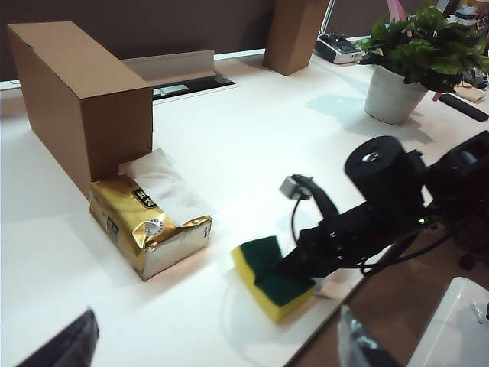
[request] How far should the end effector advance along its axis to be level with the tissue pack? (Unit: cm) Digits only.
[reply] 27
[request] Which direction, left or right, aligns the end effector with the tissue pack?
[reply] left
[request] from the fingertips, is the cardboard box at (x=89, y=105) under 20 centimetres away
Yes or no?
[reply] No
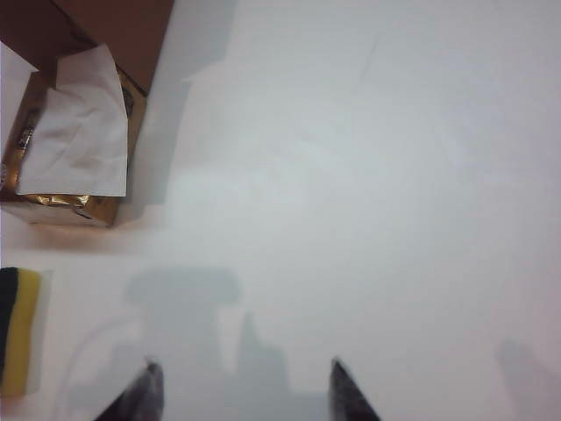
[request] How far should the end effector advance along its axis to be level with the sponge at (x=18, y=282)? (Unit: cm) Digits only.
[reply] 19
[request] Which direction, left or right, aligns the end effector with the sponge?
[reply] left
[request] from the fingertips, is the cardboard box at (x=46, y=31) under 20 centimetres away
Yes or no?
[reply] No
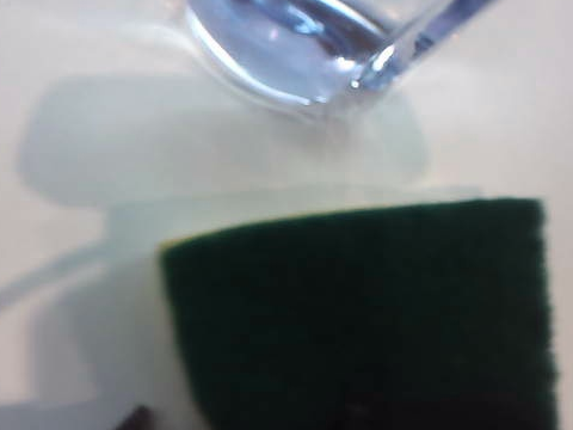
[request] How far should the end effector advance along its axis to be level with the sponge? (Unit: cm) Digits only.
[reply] 2
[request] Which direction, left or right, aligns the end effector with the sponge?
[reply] right
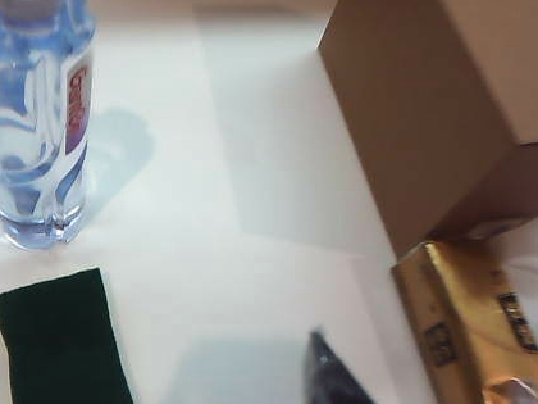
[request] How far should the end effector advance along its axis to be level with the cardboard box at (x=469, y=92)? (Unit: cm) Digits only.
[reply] 27
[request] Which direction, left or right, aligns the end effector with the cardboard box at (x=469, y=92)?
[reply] right
